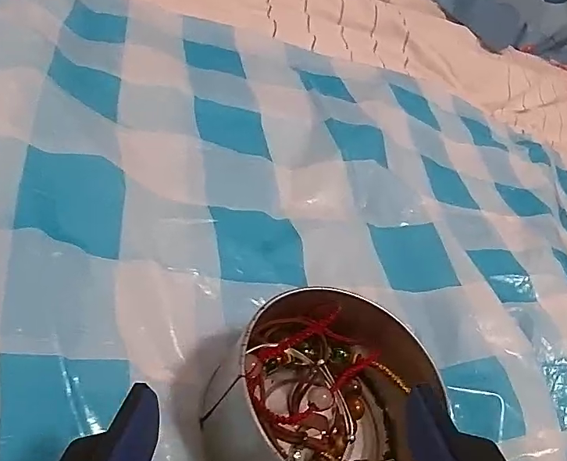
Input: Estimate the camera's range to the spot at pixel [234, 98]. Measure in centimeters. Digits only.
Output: 37.6
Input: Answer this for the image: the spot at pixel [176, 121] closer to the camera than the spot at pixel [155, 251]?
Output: No
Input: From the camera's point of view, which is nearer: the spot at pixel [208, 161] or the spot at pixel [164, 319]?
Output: spot at pixel [164, 319]
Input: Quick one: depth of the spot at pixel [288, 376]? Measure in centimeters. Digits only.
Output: 20.8
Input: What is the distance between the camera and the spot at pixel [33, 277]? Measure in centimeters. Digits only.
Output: 18.5
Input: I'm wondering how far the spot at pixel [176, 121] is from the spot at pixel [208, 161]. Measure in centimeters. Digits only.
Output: 4.2
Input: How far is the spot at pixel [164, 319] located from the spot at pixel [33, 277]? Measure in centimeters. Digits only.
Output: 6.3
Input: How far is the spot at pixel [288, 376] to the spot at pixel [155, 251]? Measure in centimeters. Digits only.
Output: 9.0
